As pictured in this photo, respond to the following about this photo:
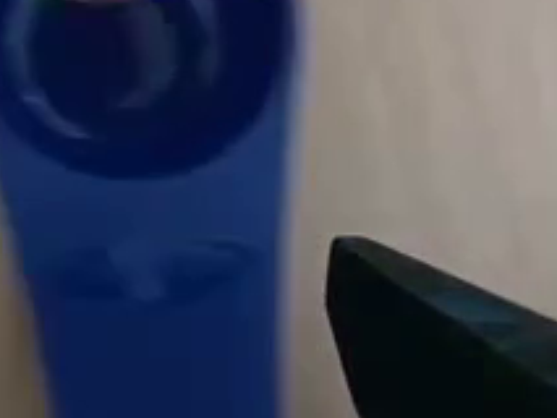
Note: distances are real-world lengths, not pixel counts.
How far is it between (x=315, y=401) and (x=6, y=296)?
5.4cm

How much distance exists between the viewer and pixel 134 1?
0.14 m

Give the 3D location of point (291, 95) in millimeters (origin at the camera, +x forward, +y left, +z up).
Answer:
(151, -2, 20)

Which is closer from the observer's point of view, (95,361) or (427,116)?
(95,361)

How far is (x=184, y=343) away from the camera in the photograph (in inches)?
5.53

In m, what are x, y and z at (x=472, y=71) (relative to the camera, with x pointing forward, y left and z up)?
(0.164, -0.034, 0.025)

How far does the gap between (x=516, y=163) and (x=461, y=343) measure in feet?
0.28

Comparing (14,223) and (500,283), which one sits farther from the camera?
(500,283)

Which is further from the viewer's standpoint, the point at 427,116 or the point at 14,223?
the point at 427,116

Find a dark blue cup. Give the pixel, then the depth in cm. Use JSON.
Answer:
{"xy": [129, 212], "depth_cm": 13.8}

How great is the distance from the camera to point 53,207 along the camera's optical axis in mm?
134

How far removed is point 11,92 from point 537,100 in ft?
0.31

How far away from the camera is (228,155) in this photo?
14.4 cm

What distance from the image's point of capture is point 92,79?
0.14m

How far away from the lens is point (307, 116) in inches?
6.03

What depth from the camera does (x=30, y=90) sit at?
13.3 centimetres

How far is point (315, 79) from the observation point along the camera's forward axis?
154mm
